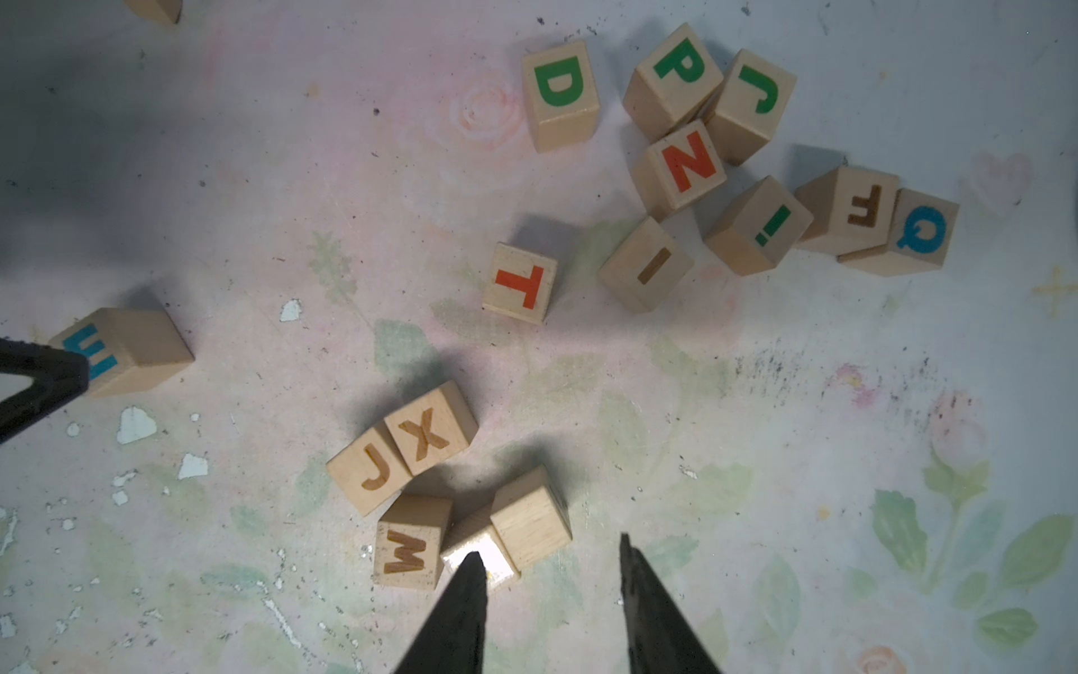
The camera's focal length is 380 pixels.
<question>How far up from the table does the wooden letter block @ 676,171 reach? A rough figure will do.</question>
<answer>3 centimeters</answer>
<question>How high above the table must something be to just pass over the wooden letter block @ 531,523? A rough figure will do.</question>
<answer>3 centimeters</answer>
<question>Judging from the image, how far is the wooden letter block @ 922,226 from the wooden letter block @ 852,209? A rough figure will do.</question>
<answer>4 centimeters</answer>
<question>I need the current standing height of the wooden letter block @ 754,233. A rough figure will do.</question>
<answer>3 centimeters</answer>
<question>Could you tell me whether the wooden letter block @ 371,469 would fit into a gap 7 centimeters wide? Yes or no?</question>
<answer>yes</answer>
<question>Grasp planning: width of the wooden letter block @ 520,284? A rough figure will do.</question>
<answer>3 centimeters</answer>
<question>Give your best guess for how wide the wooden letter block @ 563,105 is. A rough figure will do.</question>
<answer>3 centimeters</answer>
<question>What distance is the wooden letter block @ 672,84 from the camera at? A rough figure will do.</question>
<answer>17 centimeters</answer>
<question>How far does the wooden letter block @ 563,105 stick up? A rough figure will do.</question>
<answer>3 centimeters</answer>
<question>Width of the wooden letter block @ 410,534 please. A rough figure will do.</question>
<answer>3 centimeters</answer>
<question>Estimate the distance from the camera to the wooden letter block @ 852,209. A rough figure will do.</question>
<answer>18 centimeters</answer>
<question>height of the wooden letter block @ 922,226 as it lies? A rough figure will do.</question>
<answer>3 centimeters</answer>
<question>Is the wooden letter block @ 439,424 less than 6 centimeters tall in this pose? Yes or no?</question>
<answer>yes</answer>
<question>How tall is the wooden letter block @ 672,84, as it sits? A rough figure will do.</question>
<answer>3 centimeters</answer>
